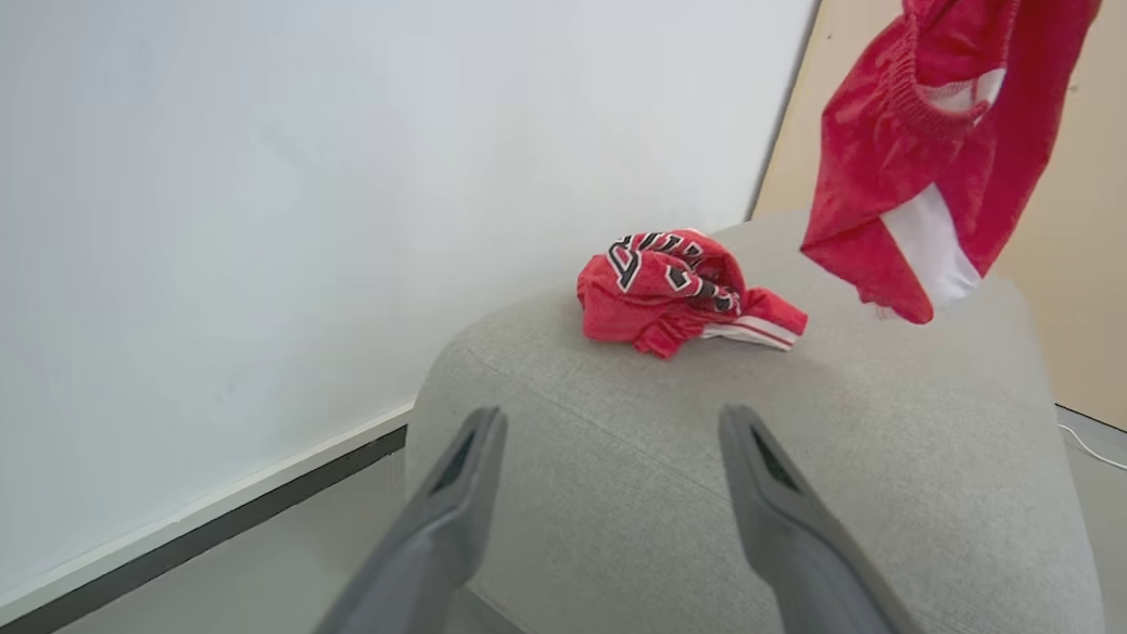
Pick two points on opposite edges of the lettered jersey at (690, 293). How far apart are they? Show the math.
Actual size ≈ 9.2 cm
Edge pixels: (686, 229), (694, 339)
Size in the image = √((694 - 686)² + (339 - 229)²) = 110 px
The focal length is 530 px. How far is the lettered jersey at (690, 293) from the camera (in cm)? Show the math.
Distance from the camera = focal length · actual size / size in the image = 530 · 9.2 / 110 = 44.3 cm
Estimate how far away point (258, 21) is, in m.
0.427
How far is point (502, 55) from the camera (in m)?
0.646
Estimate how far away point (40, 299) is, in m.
0.386
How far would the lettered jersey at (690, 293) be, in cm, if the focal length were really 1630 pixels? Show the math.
Distance from the camera = focal length · actual size / size in the image = 1630 · 9.2 / 110 = 136.3 cm
